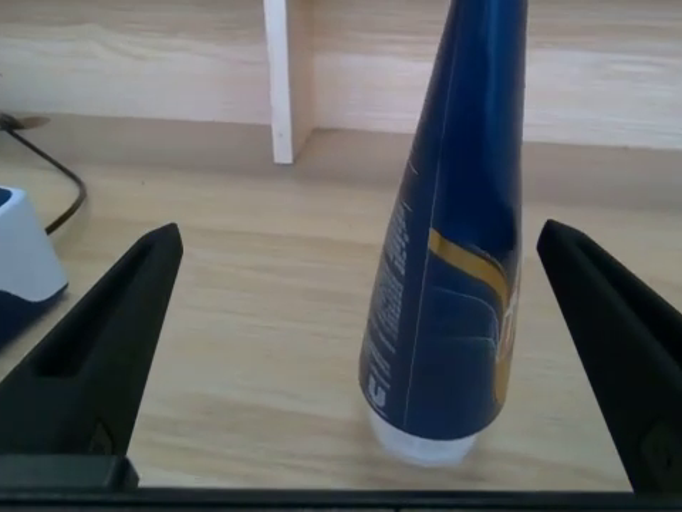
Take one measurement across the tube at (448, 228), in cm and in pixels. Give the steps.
Actual size ≈ 3.4 cm
Edges: (390, 221), (520, 238)
Apparent size = √((520 − 390)² + (238 − 221)²) = 131 px
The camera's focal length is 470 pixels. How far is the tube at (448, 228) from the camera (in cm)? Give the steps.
Depth = focal length × actual size / apparent size = 470 × 3.4 / 131 = 12.2 cm
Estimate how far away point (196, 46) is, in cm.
49.0
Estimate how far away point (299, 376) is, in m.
0.224
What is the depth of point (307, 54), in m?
0.448
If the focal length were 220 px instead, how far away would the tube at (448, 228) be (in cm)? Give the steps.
Depth = focal length × actual size / apparent size = 220 × 3.4 / 131 = 5.7 cm
